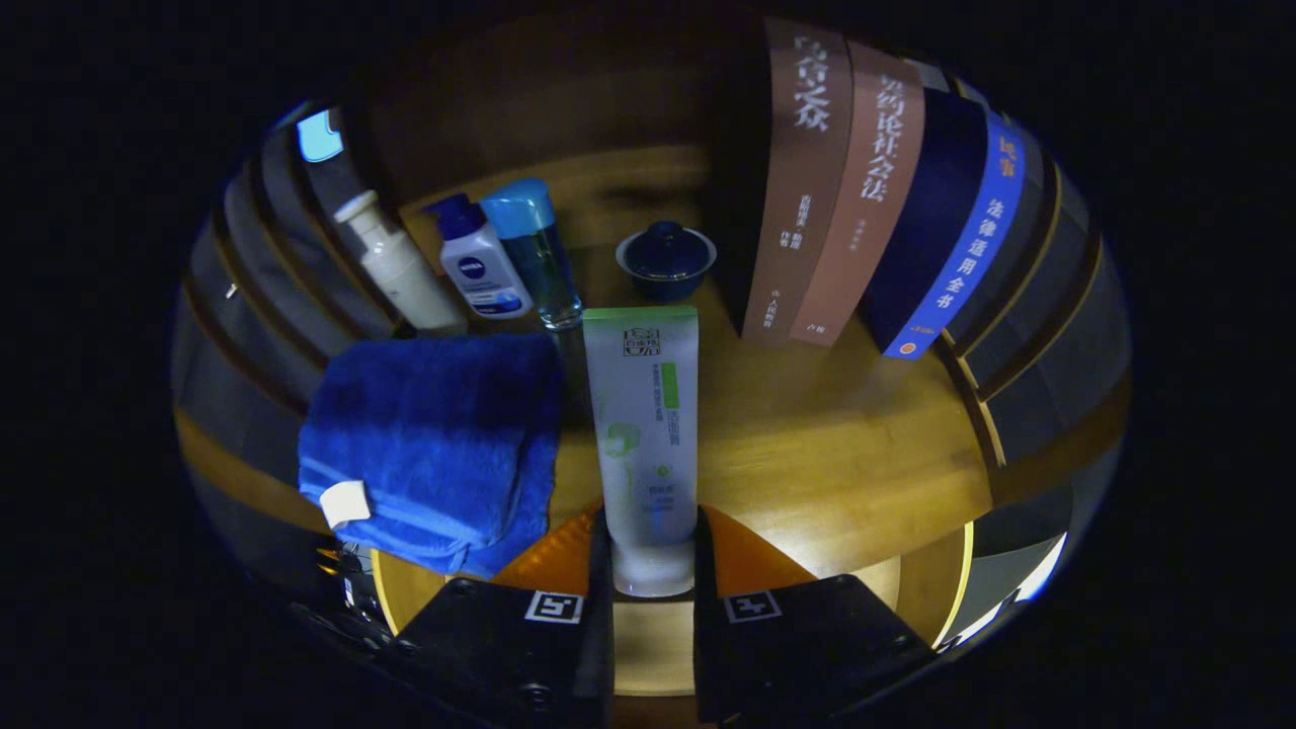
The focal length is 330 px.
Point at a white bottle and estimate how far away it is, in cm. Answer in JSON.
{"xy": [474, 261], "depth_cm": 20.9}
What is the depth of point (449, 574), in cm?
13.4
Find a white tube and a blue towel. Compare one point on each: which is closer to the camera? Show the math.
White tube: pixel (641, 340), depth ≈ 10.0 cm
Blue towel: pixel (433, 413), depth ≈ 15.4 cm
Compare the depths: 10.0 < 15.4
Closer: white tube
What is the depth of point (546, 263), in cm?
20.0
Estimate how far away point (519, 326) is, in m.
0.274
